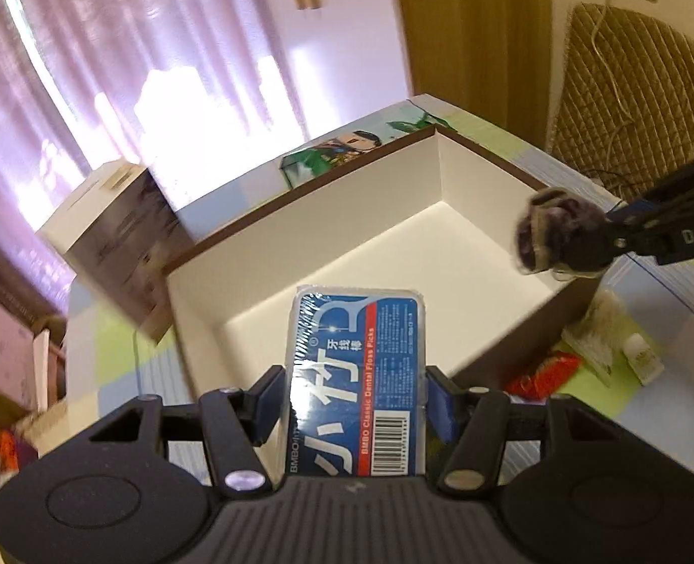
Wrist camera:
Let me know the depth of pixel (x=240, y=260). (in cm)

38.1

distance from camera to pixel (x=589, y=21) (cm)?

57.0

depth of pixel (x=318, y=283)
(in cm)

43.4

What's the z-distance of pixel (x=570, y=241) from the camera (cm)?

17.0

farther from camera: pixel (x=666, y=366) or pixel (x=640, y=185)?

pixel (x=640, y=185)

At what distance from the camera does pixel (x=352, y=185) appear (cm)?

39.4

